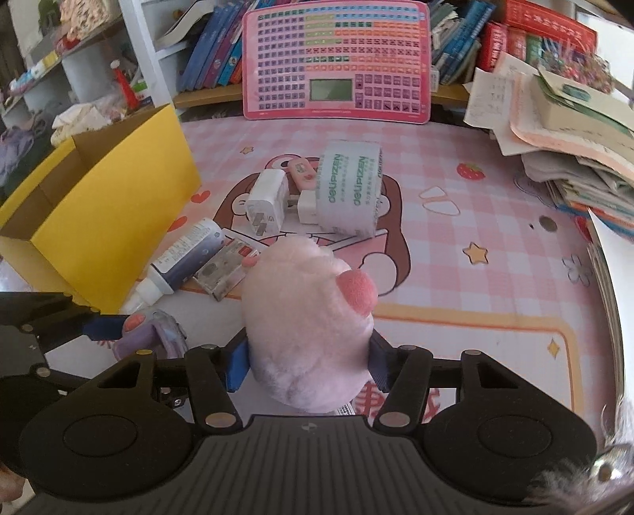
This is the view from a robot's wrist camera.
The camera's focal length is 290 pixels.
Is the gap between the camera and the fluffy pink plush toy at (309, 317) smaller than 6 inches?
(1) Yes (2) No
(1) Yes

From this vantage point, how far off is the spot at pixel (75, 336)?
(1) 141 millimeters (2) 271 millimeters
(1) 141 millimeters

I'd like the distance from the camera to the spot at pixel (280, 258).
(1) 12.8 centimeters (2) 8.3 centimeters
(1) 12.8 centimeters

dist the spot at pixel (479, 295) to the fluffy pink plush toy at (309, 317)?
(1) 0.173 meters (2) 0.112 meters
(1) 0.173 meters

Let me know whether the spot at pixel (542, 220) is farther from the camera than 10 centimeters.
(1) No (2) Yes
(2) Yes

